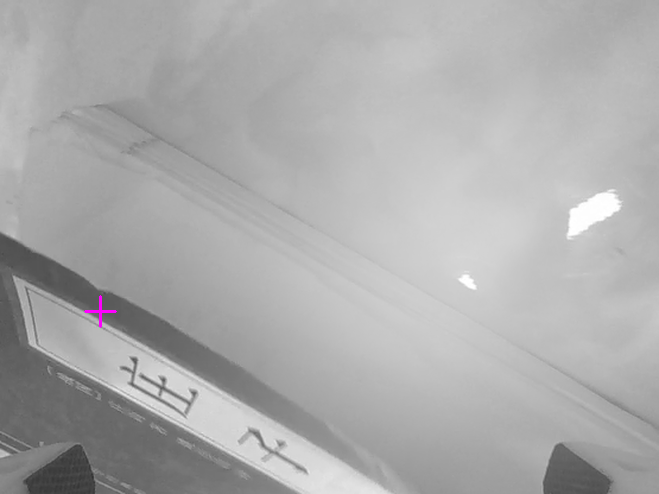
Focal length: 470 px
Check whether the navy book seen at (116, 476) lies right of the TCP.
no

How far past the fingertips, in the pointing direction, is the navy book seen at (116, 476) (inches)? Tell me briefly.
The navy book seen at (116, 476): 2.0 inches.

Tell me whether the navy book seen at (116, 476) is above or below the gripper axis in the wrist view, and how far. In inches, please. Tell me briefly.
2.3 inches down relative to the gripper axis.

